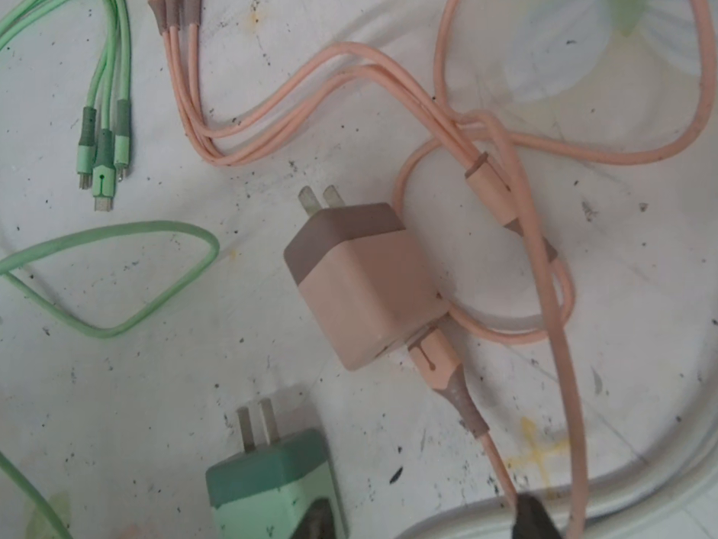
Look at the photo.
How far should the jaws open to grab the plug at (359, 268) (inches)? Round it. Number only. 2
Checking: how far is the plug at (359, 268) from my camera right now (inches)? Round it. Number only. 6
